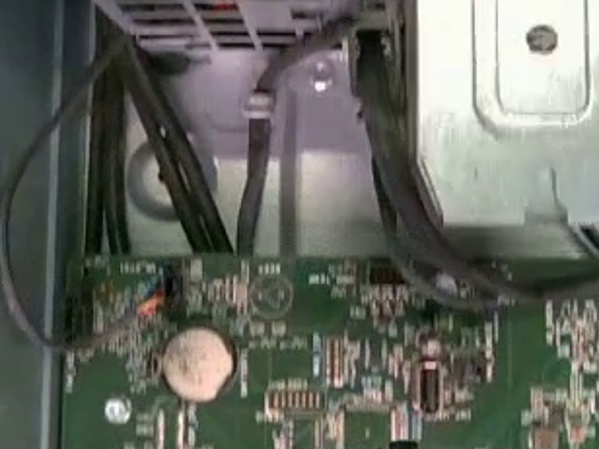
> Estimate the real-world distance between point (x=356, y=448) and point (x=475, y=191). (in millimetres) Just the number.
109
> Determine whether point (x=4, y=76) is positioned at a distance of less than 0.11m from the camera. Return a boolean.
false
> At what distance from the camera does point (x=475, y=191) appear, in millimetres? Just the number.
145
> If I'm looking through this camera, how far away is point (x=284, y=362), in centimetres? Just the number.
22.8
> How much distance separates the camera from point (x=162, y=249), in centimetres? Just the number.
24.7
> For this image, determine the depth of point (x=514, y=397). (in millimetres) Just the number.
225
